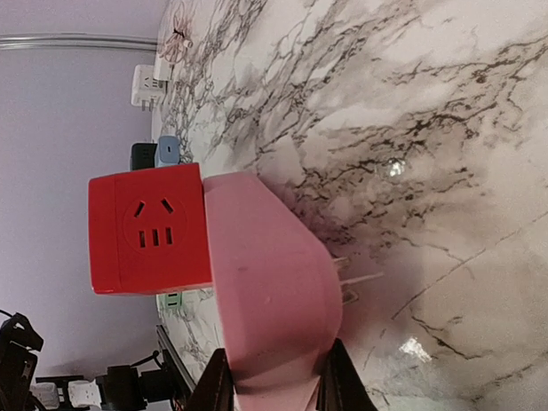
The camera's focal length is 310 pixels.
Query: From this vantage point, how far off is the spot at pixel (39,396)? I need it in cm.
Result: Around 40.5 cm
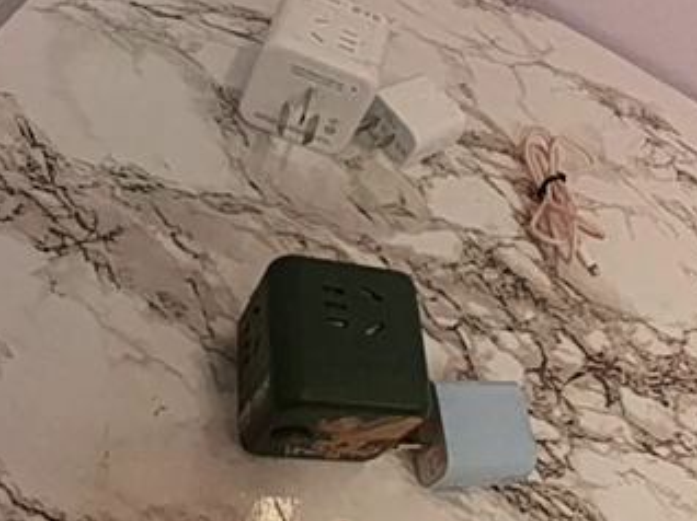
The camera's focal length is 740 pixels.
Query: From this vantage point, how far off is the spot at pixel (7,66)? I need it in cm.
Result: Around 32.6 cm
